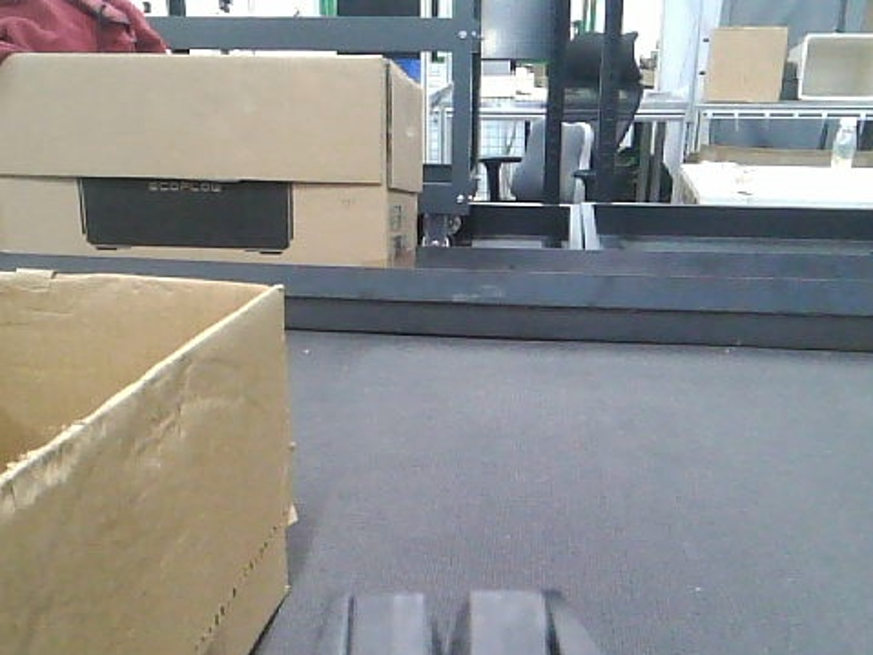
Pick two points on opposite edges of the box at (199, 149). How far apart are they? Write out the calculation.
Actual span: about 20.6 cm
Edges: (198, 258), (200, 57)
Apparent span = sqrt((200 - 198)^2 + (258 - 57)^2) = 201 px
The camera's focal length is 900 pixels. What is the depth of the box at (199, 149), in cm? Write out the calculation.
Depth = focal length * actual span / apparent span = 900 * 20.6 / 201 = 92.2 cm
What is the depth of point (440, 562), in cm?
57.8
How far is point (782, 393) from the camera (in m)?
0.834
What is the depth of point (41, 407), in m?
0.529
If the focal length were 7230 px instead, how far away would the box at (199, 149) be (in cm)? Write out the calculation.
Depth = focal length * actual span / apparent span = 7230 * 20.6 / 201 = 741.0 cm
